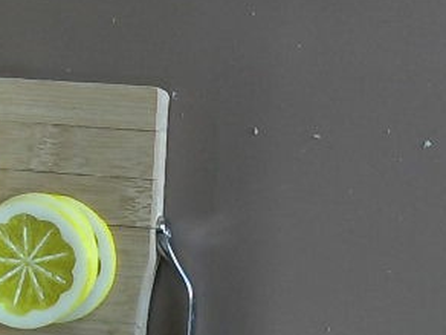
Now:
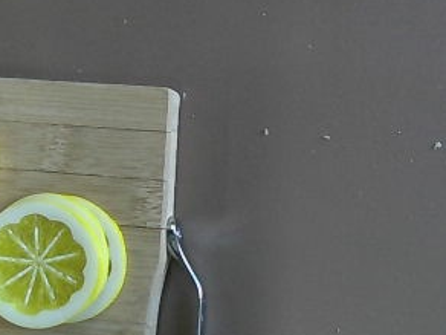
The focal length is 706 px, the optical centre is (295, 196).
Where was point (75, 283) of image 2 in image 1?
[64, 283]
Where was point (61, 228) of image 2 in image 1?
[50, 228]
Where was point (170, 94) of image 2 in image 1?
[159, 93]
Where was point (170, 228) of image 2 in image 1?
[159, 228]
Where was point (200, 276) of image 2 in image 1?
[190, 275]
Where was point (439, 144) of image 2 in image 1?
[428, 143]
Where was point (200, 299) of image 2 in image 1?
[190, 298]
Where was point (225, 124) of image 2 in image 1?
[214, 123]
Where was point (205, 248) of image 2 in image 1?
[195, 248]
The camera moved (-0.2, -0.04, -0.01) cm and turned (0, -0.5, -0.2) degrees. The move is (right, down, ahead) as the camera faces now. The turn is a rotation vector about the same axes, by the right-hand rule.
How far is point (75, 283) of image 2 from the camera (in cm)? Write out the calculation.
Same point in image 1: (64, 283)
Lens distortion: small
Corrected for the turn = (64, 283) rotated by (0, 0.5, 0.2) degrees = (71, 282)
Disparity in x = 71 - 75 = -4 px, too small to triangulate
Depth ~ 31.7 cm
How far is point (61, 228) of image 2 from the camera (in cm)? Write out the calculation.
Same point in image 1: (50, 228)
Lens distortion: small
Corrected for the turn = (50, 228) rotated by (0, 0.5, 0.2) degrees = (57, 227)
Disparity in x = 57 - 61 = -4 px, too small to triangulate
Depth ~ 31.8 cm
